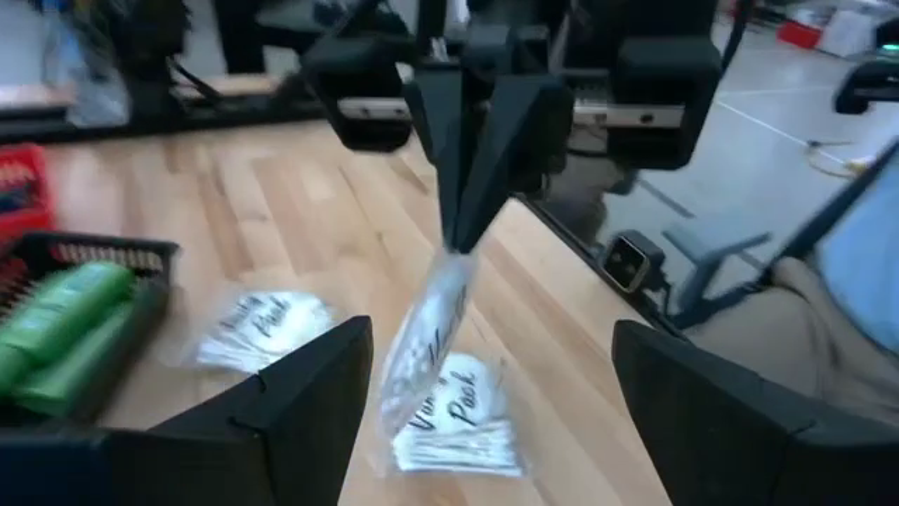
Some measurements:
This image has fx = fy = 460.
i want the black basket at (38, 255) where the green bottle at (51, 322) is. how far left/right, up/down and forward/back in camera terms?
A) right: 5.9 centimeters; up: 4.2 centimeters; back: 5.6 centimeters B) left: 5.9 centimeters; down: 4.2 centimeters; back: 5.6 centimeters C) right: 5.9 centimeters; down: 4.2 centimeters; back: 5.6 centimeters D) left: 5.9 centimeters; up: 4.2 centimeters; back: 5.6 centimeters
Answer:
C
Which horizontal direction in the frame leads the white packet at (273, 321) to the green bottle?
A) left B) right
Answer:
A
